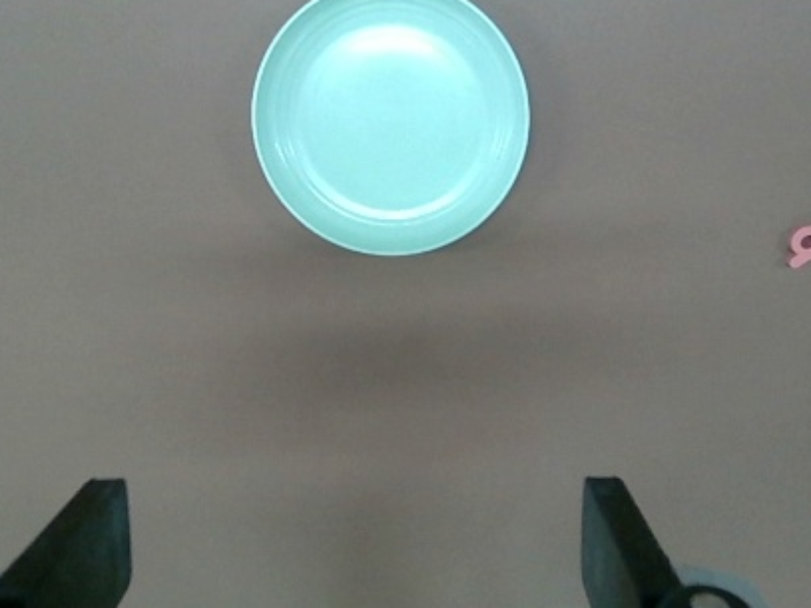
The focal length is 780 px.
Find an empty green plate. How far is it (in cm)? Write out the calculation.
Pixel: (391, 118)
Edges: (252, 116), (529, 116)
Apparent span = 529 - 252 = 277 px
Actual span ≈ 19.6 cm
Depth = focal length × actual span / apparent span = 780 × 19.6 / 277 = 55.2 cm
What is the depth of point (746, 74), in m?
0.559
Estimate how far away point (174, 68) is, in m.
0.569
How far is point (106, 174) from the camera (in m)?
0.584
